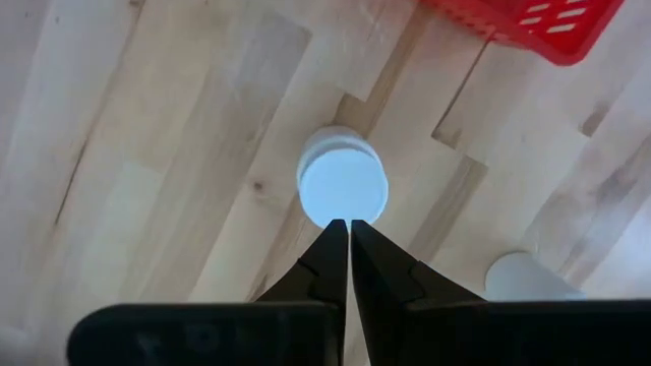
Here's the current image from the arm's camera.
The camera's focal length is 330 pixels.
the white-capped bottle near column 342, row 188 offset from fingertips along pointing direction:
0.04 m
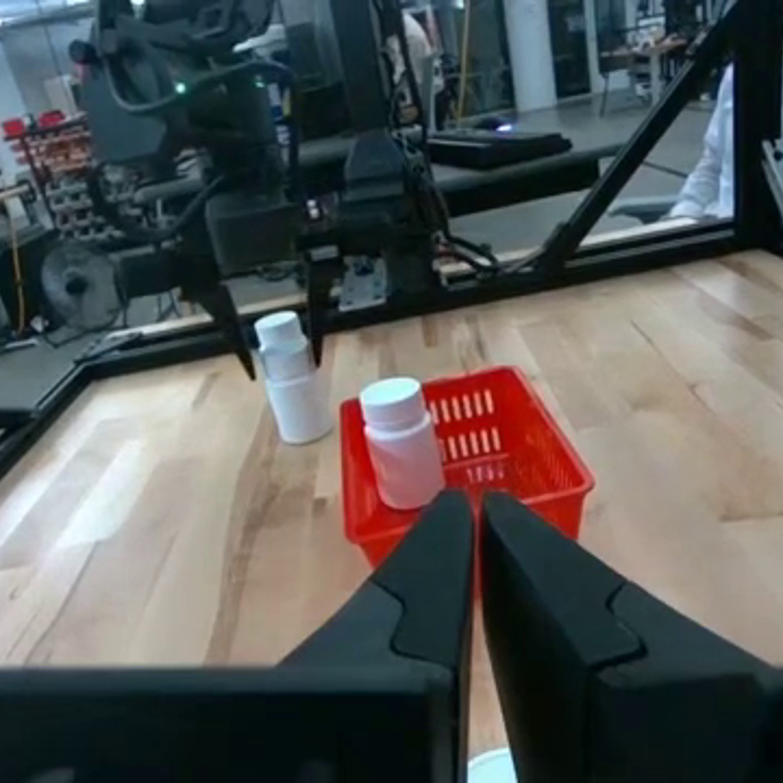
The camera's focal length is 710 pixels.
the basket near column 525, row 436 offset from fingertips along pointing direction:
0.28 m
